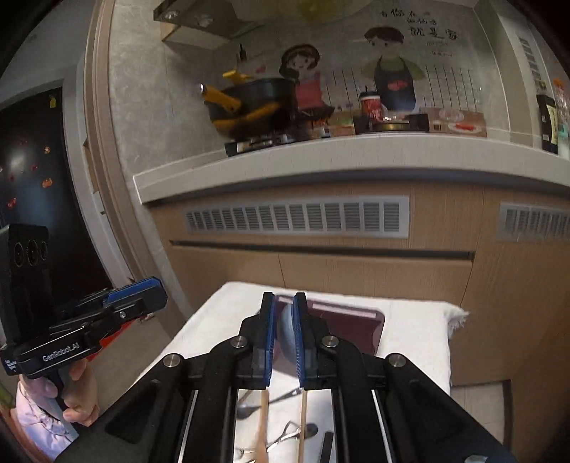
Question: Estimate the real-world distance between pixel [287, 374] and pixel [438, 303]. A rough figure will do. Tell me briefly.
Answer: Straight-line distance, pixel [287, 374] to pixel [438, 303]: 34 cm.

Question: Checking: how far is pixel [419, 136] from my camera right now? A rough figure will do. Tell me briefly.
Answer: Looking through the camera, pixel [419, 136] is about 26 cm away.

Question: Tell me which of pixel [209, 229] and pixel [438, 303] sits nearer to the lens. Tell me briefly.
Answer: The nearer to the camera, of pixel [209, 229] and pixel [438, 303], is pixel [438, 303].

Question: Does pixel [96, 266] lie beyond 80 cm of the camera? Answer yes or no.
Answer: Yes.

